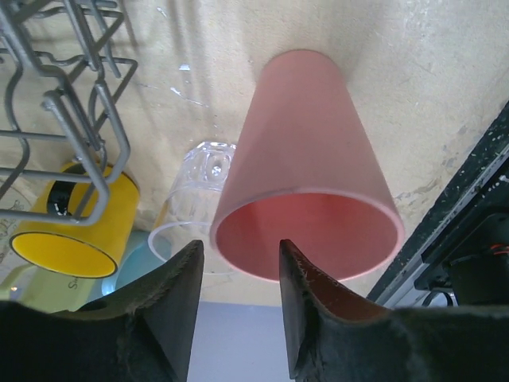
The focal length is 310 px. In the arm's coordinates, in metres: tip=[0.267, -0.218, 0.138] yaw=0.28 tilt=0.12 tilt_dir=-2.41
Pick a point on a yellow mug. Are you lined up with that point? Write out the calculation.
Yellow mug: pixel (78, 251)
Spot straight below the gripper: (265, 95)
Gap right in the picture ≈ -0.181 m
Gap up in the picture ≈ -0.152 m
Picture right, in the arm's axes = (cos(yaw), sin(yaw)) = (cos(0.28), sin(0.28)) = (0.961, 0.276)
Picture up, in the arm's axes = (-sin(yaw), cos(yaw)) = (-0.276, 0.961)
Move = gap right × picture right + gap up × picture up = -0.181 × (0.961, 0.276) + (-0.152) × (-0.276, 0.961) = (-0.132, -0.196) m
Target = tip + move = (0.267, -0.218) + (-0.132, -0.196) = (0.135, -0.414) m
Distance to move = √((-0.132)² + (-0.196)²) = 0.236 m
Lined up (within 0.02 m)? 0.236 ≥ 0.02, so no
